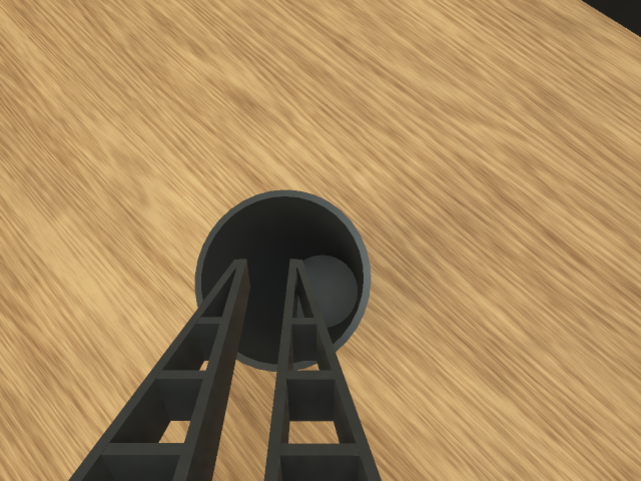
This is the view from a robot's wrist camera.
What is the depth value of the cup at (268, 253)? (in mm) 238 mm.
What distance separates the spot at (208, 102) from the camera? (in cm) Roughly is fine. Somewhere near 32 cm.
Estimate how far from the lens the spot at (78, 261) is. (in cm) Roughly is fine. That's 32 cm.
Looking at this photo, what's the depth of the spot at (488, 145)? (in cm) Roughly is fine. It's 28 cm away.
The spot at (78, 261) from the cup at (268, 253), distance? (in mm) About 172 mm.
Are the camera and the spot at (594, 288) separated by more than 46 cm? no
